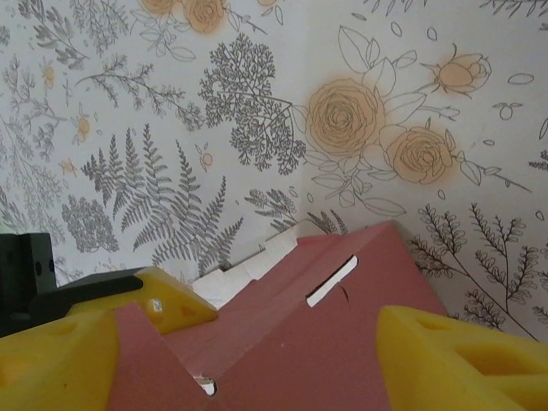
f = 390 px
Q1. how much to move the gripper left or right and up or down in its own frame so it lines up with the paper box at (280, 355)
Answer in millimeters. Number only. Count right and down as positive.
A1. [+10, +25]

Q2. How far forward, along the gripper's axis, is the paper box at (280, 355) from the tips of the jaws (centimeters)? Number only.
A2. 1.3

